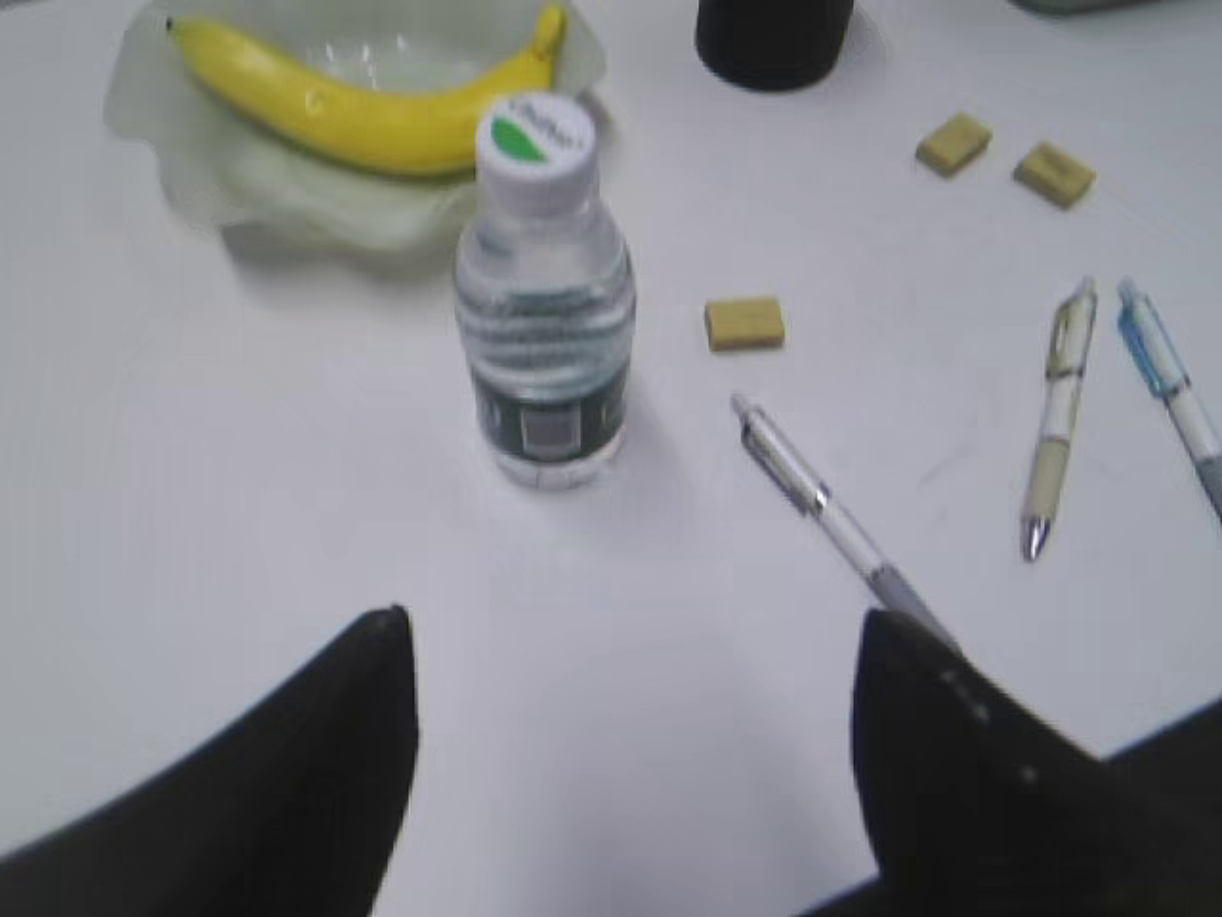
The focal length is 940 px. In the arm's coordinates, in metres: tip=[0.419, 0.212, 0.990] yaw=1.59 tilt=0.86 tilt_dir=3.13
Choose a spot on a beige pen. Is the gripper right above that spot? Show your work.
Beige pen: pixel (1075, 316)
Spot straight below the gripper: (590, 840)
Gap right in the image ≈ 0.209 m
Gap up in the image ≈ 0.216 m
Image right, in the arm's axes = (cos(yaw), sin(yaw)) = (cos(1.59), sin(1.59)) = (-0.019, 1.000)
Image up, in the arm's axes = (-sin(yaw), cos(yaw)) = (-1.000, -0.019)
Move = gap right × image right + gap up × image up = 0.209 × (-0.019, 1.000) + 0.216 × (-1.000, -0.019) = (-0.220, 0.205) m
New position = tip + move = (0.419, 0.212) + (-0.220, 0.205) = (0.199, 0.417) m
Distance to move = √((-0.220)² + 0.205²) = 0.301 m
Lined up (within 0.02 m)? 0.301 ≥ 0.02, so no
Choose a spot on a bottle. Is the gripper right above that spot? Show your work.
Bottle: pixel (545, 287)
Spot straight below the gripper: (590, 840)
Gap right in the image ≈ -0.019 m
Gap up in the image ≈ 0.134 m
Image right, in the arm's axes = (cos(yaw), sin(yaw)) = (cos(1.59), sin(1.59)) = (-0.019, 1.000)
Image up, in the arm's axes = (-sin(yaw), cos(yaw)) = (-1.000, -0.019)
Move = gap right × image right + gap up × image up = -0.019 × (-0.019, 1.000) + 0.134 × (-1.000, -0.019) = (-0.134, -0.022) m
New position = tip + move = (0.419, 0.212) + (-0.134, -0.022) = (0.285, 0.190) m
Distance to move = √((-0.134)² + (-0.022)²) = 0.136 m
Lined up (within 0.02 m)? 0.136 ≥ 0.02, so no
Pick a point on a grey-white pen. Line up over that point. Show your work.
Grey-white pen: pixel (766, 440)
Spot straight below the gripper: (590, 840)
Gap right in the image ≈ 0.069 m
Gap up in the image ≈ 0.151 m
Image right, in the arm's axes = (cos(yaw), sin(yaw)) = (cos(1.59), sin(1.59)) = (-0.019, 1.000)
Image up, in the arm's axes = (-sin(yaw), cos(yaw)) = (-1.000, -0.019)
Move = gap right × image right + gap up × image up = 0.069 × (-0.019, 1.000) + 0.151 × (-1.000, -0.019) = (-0.152, 0.066) m
New position = tip + move = (0.419, 0.212) + (-0.152, 0.066) = (0.267, 0.278) m
Distance to move = √((-0.152)² + 0.066²) = 0.166 m
Lined up already (within 0.02 m)? 0.166 ≥ 0.02, so no
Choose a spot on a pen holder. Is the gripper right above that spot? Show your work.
Pen holder: pixel (774, 46)
Spot straight below the gripper: (590, 840)
Gap right in the image ≈ 0.082 m
Gap up in the image ≈ 0.362 m
Image right, in the arm's axes = (cos(yaw), sin(yaw)) = (cos(1.59), sin(1.59)) = (-0.019, 1.000)
Image up, in the arm's axes = (-sin(yaw), cos(yaw)) = (-1.000, -0.019)
Move = gap right × image right + gap up × image up = 0.082 × (-0.019, 1.000) + 0.362 × (-1.000, -0.019) = (-0.364, 0.075) m
New position = tip + move = (0.419, 0.212) + (-0.364, 0.075) = (0.055, 0.287) m
Distance to move = √((-0.364)² + 0.075²) = 0.372 m
Lined up (within 0.02 m)? 0.372 ≥ 0.02, so no
